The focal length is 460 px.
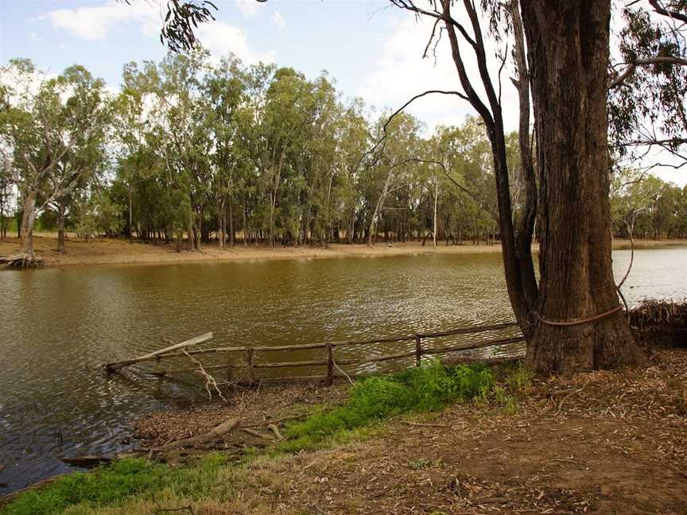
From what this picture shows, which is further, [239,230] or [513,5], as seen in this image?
[239,230]

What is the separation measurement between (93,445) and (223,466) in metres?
3.21

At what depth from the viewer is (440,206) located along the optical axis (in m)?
70.9

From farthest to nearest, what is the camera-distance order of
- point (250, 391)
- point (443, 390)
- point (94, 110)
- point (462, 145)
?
1. point (462, 145)
2. point (94, 110)
3. point (250, 391)
4. point (443, 390)

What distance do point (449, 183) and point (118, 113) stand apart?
39035 millimetres

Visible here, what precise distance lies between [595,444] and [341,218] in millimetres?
56602

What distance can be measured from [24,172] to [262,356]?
3879cm

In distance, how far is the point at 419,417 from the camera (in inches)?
250

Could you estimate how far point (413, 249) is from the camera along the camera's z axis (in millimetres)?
58406

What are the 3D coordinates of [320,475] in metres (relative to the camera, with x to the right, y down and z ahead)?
(-0.24, 2.26, 4.72)

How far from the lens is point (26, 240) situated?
3753cm

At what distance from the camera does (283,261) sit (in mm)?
43375

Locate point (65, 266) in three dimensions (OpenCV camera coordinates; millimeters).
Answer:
(-23558, 775, 38656)

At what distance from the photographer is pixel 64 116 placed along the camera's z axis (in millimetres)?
38656

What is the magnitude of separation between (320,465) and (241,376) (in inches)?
208

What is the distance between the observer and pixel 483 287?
24062mm

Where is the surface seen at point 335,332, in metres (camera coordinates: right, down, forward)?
(-0.24, 2.40, 14.58)

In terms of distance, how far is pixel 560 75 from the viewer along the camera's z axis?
6.16 meters

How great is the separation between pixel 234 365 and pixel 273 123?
4330 cm

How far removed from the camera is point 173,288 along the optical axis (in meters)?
25.3

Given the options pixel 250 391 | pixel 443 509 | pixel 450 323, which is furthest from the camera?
pixel 450 323

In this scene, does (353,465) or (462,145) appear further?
(462,145)

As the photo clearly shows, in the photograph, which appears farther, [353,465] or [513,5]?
[513,5]
